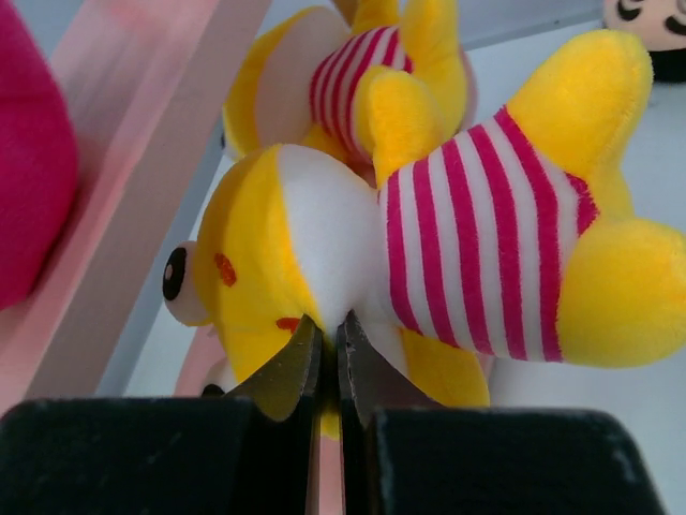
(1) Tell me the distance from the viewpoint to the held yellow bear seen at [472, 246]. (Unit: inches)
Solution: around 5.0 in
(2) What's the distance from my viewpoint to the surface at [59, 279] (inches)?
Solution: around 4.1 in
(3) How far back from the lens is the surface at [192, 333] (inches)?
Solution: around 25.0 in
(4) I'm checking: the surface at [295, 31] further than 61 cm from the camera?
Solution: nope
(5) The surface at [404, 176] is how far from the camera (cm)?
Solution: around 14.3 cm
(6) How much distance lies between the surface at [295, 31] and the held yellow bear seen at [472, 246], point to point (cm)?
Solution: around 20.5 cm
